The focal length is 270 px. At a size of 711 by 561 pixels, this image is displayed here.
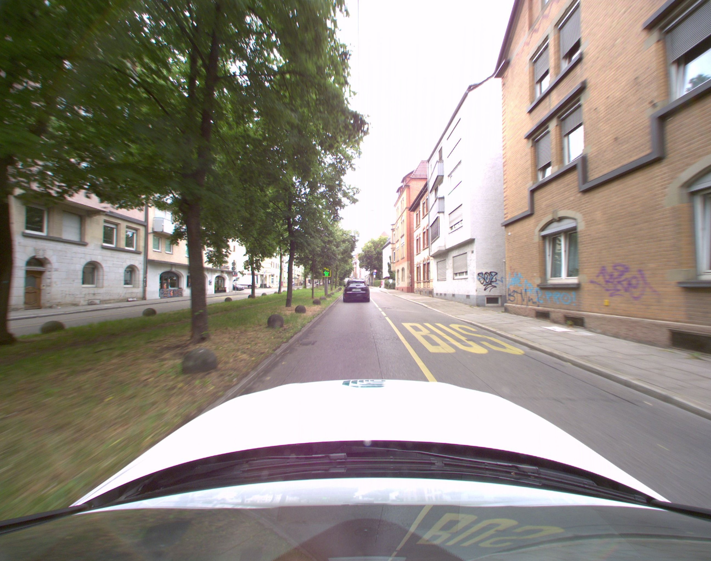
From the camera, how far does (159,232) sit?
2439 cm

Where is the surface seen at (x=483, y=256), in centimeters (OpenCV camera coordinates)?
(691, -122, 1497)

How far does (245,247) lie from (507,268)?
46.1ft

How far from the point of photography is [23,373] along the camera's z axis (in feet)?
12.7

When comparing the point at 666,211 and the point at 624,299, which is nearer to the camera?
the point at 666,211

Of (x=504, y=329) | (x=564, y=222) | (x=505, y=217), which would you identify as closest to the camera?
(x=504, y=329)

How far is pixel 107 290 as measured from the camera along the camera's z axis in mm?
19471

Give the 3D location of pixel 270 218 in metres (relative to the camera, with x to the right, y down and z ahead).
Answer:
(-4.41, -2.92, 13.04)

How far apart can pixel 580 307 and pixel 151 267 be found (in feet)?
97.6

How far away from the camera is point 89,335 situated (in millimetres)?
6929

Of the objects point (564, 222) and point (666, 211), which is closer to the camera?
point (666, 211)

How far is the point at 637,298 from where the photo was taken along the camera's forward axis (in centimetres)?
625

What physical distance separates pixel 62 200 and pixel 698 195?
15.2m

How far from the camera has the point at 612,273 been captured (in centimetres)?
687

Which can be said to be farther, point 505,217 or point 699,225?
point 505,217

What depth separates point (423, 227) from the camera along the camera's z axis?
86.7ft

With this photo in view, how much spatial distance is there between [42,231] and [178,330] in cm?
1976

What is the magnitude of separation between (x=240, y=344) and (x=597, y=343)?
8103 mm

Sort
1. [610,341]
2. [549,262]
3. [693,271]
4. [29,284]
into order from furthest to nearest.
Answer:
[29,284] > [549,262] > [610,341] > [693,271]

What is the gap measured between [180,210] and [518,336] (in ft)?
28.9

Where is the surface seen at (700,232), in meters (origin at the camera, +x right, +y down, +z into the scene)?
(6.84, -0.92, 5.36)

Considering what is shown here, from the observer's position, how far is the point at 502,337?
293 inches

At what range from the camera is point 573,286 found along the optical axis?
8.08 metres
